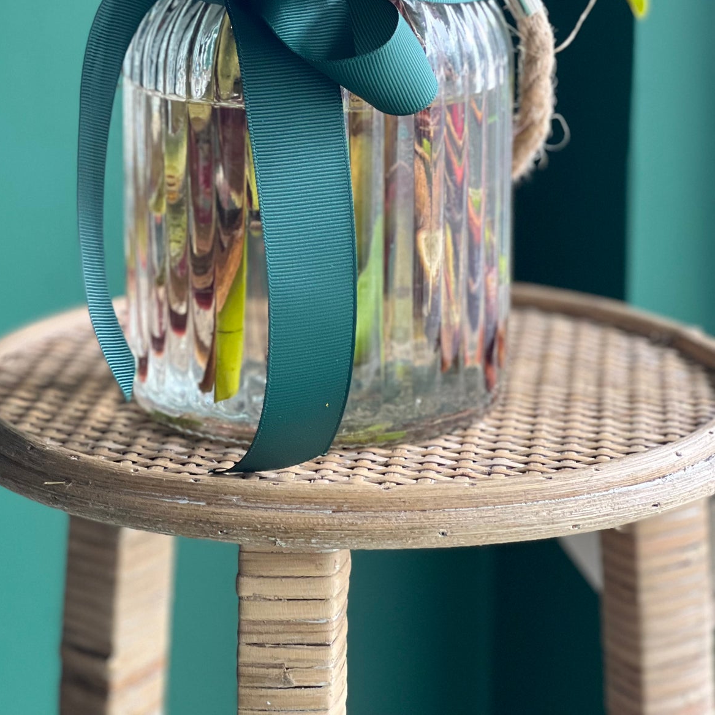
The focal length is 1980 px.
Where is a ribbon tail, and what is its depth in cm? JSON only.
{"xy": [297, 242], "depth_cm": 61.9}
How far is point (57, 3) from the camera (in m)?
0.921
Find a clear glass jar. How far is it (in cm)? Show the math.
Position in the image: (393, 197)
Edge pixels: (162, 419), (497, 8)
Span in the image = √((497 - 162)² + (419 - 8)²) = 530 px
Actual span ≈ 18.2 cm
Distance from the camera = focal length · actual span / span in the image = 1980 · 18.2 / 530 = 68.0 cm
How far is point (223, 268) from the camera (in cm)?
67.5
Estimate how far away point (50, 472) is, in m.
0.638
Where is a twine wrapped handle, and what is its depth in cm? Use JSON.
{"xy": [529, 55], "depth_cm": 72.4}
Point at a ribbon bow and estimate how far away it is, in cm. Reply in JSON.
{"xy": [280, 126], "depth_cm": 62.4}
